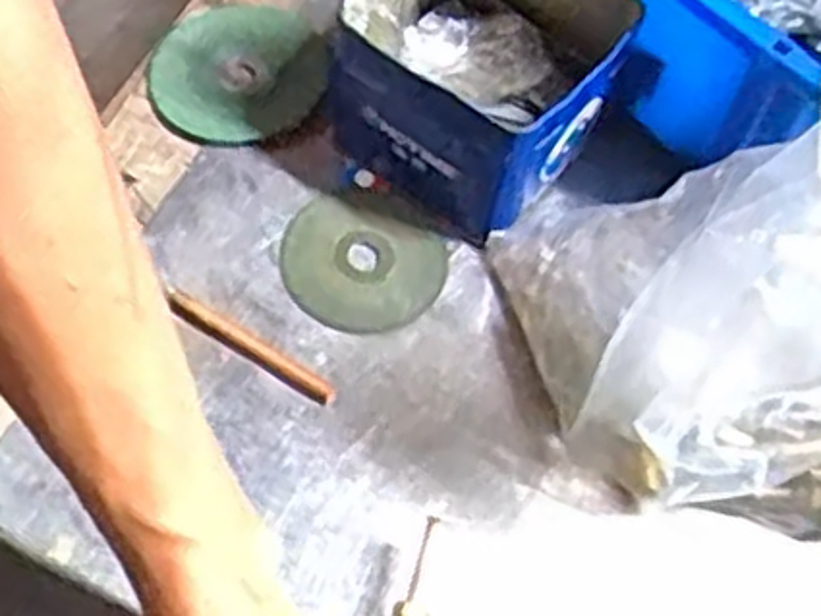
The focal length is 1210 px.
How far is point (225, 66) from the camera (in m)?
0.66
